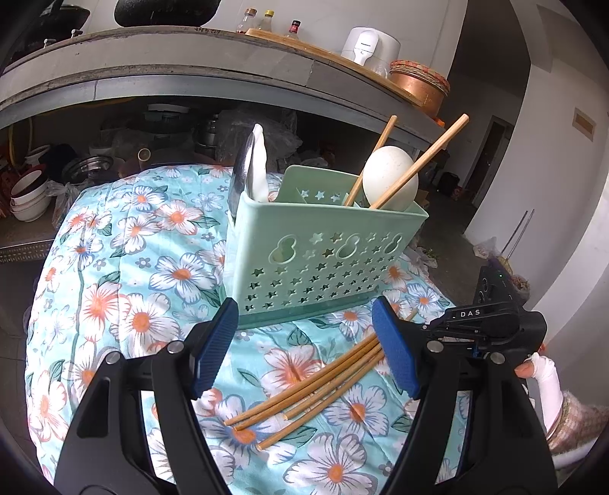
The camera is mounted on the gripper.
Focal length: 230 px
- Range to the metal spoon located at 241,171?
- about 14.9 centimetres
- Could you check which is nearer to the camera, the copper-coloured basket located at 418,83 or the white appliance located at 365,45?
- the copper-coloured basket
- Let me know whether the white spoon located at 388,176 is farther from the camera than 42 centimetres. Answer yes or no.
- no
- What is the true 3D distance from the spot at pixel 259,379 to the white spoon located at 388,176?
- about 19.7 centimetres
